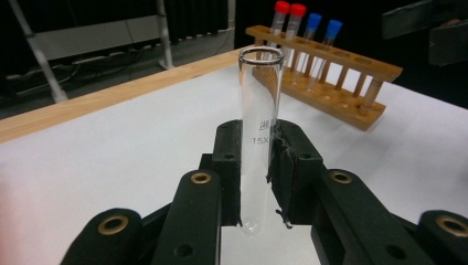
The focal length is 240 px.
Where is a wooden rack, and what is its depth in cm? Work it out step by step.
Pixel: (357, 108)
Edges: (306, 102), (324, 48)
Apparent size = √((324 - 306)² + (102 - 48)²) = 57 px
Actual size ≈ 8.5 cm
Distance = focal length · actual size / apparent size = 240 · 8.5 / 57 = 35.8 cm
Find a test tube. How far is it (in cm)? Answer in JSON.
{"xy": [278, 22], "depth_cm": 37.3}
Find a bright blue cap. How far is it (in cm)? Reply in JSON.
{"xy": [336, 24], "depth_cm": 32.1}
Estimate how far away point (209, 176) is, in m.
0.065
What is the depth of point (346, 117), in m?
0.349
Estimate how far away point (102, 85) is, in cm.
163.7
